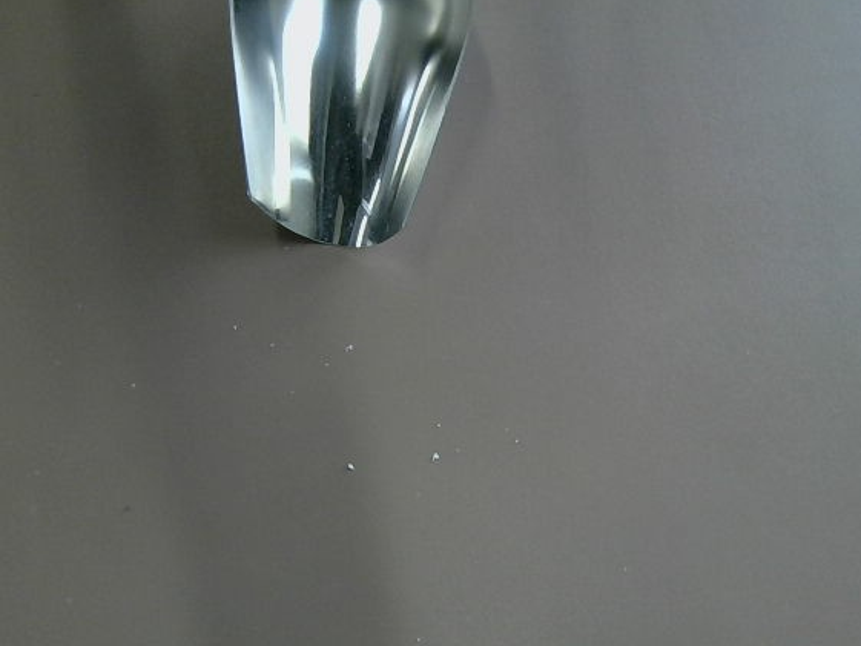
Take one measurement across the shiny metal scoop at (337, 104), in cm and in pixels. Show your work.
Actual span ~ 8.5 cm
Opposite edges: (240, 104), (445, 104)
Span in pixels = 445 - 240 = 205 px
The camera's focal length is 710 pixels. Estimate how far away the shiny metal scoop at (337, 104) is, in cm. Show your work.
Depth = focal length * actual span / span in pixels = 710 * 8.5 / 205 = 29.4 cm
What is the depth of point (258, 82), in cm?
29.1
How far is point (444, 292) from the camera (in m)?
0.326
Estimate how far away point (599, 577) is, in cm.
33.2
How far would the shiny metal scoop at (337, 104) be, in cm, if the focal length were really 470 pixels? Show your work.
Depth = focal length * actual span / span in pixels = 470 * 8.5 / 205 = 19.5 cm
